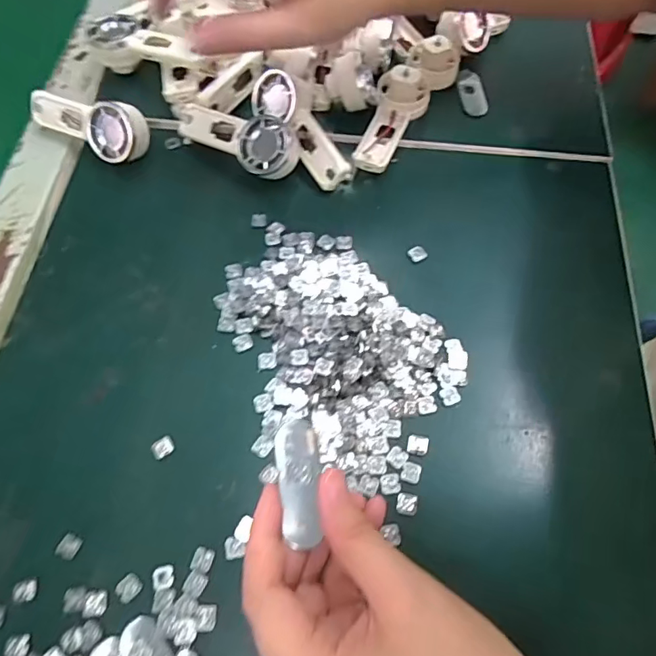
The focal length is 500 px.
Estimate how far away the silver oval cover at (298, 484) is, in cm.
21.2
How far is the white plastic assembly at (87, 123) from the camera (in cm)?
37.2
